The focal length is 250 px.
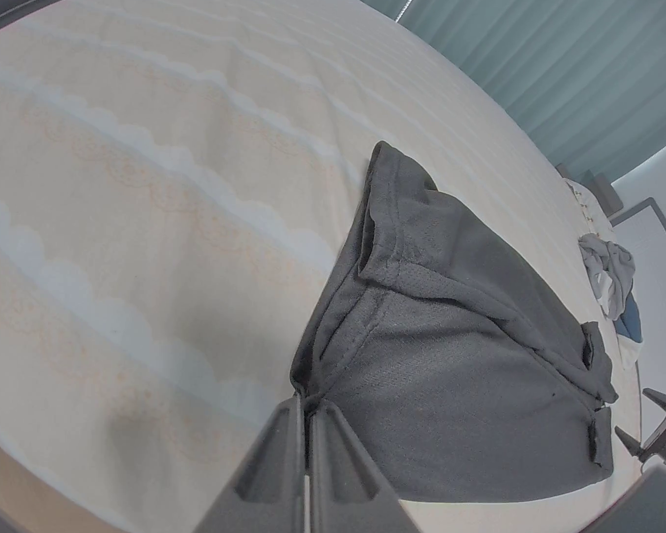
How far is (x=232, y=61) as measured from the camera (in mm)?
167

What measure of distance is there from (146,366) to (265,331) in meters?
0.047

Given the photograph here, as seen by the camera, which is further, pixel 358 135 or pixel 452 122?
pixel 452 122

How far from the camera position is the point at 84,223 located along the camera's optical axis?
73 millimetres

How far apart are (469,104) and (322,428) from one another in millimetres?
692

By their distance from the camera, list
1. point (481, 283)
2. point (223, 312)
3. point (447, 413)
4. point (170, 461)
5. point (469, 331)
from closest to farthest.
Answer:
point (170, 461) < point (223, 312) < point (447, 413) < point (469, 331) < point (481, 283)

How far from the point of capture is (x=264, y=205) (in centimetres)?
12.4

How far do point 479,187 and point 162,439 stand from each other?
354mm

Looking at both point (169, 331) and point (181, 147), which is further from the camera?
point (181, 147)

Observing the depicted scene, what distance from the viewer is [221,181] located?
0.117m

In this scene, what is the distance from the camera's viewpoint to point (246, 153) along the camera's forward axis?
13.2 centimetres

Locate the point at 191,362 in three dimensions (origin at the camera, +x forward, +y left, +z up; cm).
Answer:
(7.8, 5.0, -3.4)

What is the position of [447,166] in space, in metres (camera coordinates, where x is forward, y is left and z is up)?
(0.257, -0.125, 0.109)

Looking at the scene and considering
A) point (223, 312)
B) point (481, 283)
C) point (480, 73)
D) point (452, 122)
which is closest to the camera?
point (223, 312)

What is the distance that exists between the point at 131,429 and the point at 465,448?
0.177 metres

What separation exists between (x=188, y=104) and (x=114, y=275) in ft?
0.385

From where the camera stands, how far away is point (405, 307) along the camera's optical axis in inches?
5.32

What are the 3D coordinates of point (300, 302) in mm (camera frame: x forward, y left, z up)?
(112, 14, -16)

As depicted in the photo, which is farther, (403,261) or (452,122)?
(452,122)

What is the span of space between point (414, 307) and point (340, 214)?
6.8cm

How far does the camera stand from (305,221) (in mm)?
132

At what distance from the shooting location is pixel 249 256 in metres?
0.109

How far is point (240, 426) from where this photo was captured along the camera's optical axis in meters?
0.076
